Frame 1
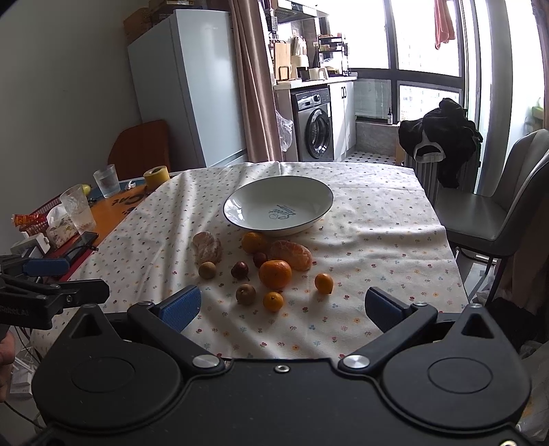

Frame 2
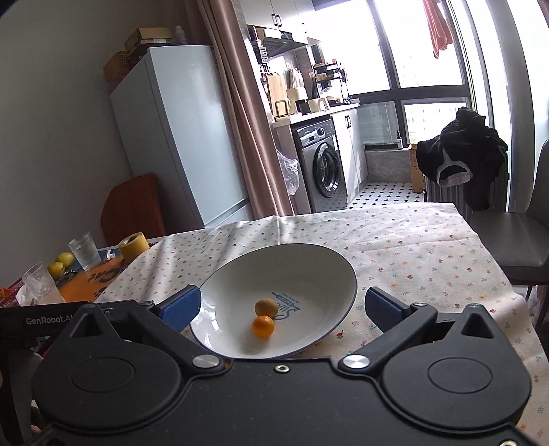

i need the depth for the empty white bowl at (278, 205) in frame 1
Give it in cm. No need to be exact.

53 centimetres

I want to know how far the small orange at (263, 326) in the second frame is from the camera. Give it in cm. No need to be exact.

27 centimetres

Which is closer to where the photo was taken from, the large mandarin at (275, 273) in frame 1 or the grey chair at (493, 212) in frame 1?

the large mandarin

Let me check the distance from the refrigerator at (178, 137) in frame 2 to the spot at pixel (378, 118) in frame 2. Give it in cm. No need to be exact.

234 centimetres

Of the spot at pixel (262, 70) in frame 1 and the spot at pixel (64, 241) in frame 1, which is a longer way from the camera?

the spot at pixel (262, 70) in frame 1

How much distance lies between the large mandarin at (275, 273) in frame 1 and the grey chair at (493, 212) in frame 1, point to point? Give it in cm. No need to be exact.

116 centimetres

